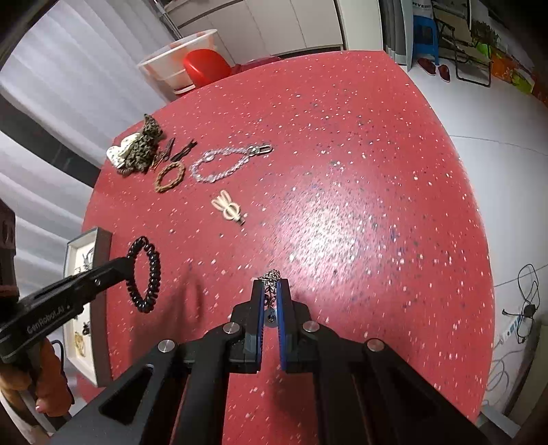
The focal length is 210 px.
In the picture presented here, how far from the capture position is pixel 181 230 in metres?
0.251

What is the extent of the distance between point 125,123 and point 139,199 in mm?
675

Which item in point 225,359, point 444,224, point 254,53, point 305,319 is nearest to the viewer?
point 225,359

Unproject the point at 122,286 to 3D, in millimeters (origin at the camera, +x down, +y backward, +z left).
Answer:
(82, -264, 226)

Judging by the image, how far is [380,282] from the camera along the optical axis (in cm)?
16.1

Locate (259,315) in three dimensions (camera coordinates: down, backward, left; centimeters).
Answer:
(3.4, -8.4, 0.4)

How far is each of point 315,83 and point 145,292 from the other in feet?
1.308

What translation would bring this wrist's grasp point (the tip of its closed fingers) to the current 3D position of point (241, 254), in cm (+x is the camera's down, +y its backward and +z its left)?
(-1.6, -8.4, 2.8)

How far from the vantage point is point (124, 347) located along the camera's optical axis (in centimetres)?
23.0

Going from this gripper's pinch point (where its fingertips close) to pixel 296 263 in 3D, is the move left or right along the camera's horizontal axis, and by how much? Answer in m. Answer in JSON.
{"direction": "right", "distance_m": 0.024}

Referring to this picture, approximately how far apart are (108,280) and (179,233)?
5.01 inches

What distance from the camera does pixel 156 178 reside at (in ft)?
0.969

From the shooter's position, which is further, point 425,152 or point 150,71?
point 150,71

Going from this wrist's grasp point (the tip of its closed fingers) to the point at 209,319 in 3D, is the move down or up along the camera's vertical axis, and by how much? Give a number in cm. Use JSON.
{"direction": "down", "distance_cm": 5.2}

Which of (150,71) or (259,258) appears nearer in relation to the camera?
(259,258)

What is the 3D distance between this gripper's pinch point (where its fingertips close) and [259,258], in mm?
77

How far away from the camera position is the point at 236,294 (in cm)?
20.1

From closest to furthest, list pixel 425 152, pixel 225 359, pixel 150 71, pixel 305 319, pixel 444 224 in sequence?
1. pixel 225 359
2. pixel 305 319
3. pixel 444 224
4. pixel 425 152
5. pixel 150 71

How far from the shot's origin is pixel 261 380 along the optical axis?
0.544 feet

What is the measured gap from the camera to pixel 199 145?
295 mm

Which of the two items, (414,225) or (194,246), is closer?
(414,225)

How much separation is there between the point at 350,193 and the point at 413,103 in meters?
0.188

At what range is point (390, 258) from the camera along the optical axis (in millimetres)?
164

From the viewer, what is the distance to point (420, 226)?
0.161m

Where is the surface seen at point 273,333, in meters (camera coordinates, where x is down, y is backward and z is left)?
(0.091, -0.178, -0.005)

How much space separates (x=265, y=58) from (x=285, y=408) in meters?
1.719
